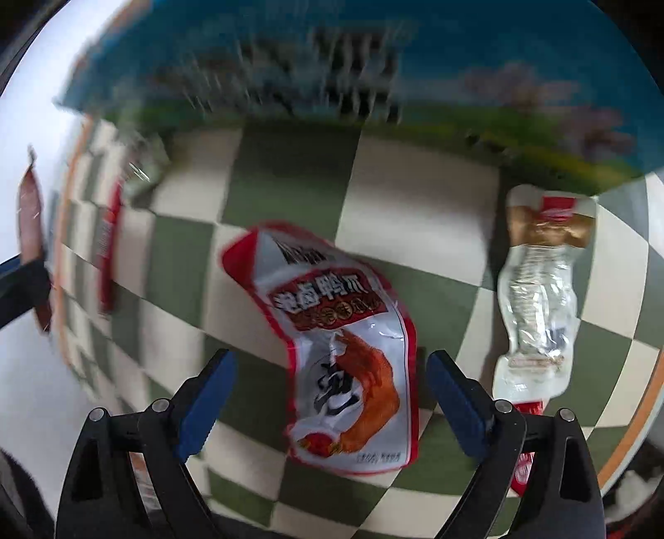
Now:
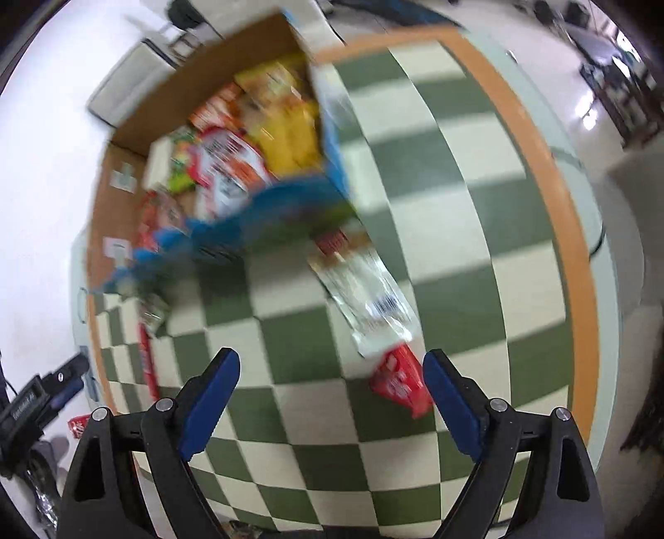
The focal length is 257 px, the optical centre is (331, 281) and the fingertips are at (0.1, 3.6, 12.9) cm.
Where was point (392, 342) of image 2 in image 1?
[535, 395]
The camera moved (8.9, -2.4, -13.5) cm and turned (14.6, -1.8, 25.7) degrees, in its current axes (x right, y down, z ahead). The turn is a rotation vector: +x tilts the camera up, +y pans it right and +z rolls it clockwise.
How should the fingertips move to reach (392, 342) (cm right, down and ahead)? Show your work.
In image 1: (535, 395)
Lens distortion: too large to triangulate
Estimated depth ≈ 22.2 cm
Right of the camera ≈ 5.6 cm
Down from the camera ≈ 5.5 cm
Offset = (right, down, depth) − fingertips = (5.6, 5.5, 22.2) − (0.1, 3.6, 12.9) = (5.5, 1.9, 9.3) cm
Between the fingers? no
